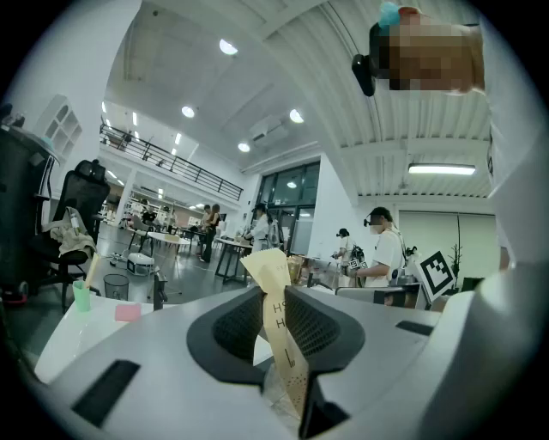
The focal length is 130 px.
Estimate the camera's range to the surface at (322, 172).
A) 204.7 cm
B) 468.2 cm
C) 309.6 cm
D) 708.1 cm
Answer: B) 468.2 cm
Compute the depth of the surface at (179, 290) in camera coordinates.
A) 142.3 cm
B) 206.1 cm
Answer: A) 142.3 cm
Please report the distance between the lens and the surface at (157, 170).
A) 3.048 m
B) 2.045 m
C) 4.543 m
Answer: C) 4.543 m
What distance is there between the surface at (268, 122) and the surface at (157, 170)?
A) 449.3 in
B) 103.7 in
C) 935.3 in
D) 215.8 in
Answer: D) 215.8 in
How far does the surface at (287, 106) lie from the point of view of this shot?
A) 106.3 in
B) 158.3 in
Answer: B) 158.3 in
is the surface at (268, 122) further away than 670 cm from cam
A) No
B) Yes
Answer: A) No
